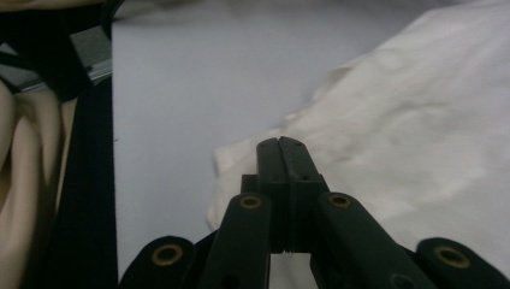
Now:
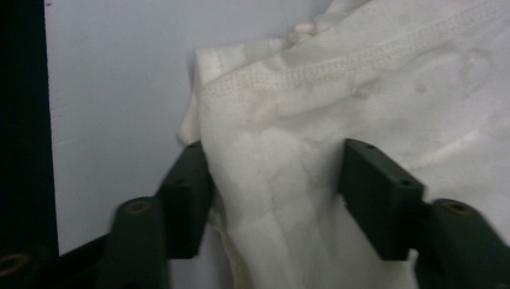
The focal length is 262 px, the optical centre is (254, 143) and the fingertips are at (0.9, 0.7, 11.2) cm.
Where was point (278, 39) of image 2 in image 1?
[277, 128]
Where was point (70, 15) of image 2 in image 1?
[129, 143]
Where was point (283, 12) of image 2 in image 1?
[281, 108]
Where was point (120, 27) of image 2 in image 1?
[163, 144]
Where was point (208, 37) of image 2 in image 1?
[226, 139]
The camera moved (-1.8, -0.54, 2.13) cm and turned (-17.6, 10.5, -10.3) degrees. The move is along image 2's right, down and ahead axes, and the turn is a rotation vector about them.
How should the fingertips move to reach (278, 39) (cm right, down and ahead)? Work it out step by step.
Match in image 1: (277, 128)
Lens distortion: small
With the camera's turn undone = (277, 128) rotated by (17.6, -10.5, 10.3) degrees = (239, 44)
Shift in x = 239 − 278 = -39 px
Pixels from centre = 239 − 254 = -15 px
Depth = (focal length × move right − pixels from centre × move ahead) ÷ shift = (262 × (-1.8) − (-15) × 2.13) ÷ (-39) = (-471.6 − (-31.95)) ÷ (-39) = -439.65 ÷ (-39) = 11.3 cm
Right of the camera = (x − centre x) × depth ÷ focal length = (278 − 254) × 11.3 ÷ 262 = 1.0 cm
Down from the camera = (y − centre y) × depth ÷ focal length = (39 − 143) × 11.3 ÷ 262 = -4.5 cm
Offset = (right, down, depth) − fingertips = (1.0, -4.5, 11.3) − (0.9, 0.7, 11.2) = (0.1, -5.2, 0.1) cm
Would closing now pinch that exact spot? no
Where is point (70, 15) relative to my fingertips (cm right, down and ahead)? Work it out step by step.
Match in image 1: (129, 143)
Lens distortion: small
With the camera's turn undone = (129, 143) rotated by (17.6, -10.5, 10.3) degrees = (63, 23)
Shift in y = 23 − 15 = 8 px, too small to triangulate
Estimated depth ≈ 11.8 cm
Right of the camera ≈ -8.4 cm
Down from the camera ≈ -5.9 cm
Offset = (right, down, depth) − fingertips = (-8.4, -5.9, 11.8) − (0.9, 0.7, 11.2) = (-9.3, -6.6, 0.6) cm
Would closing now pinch that exact spot? no
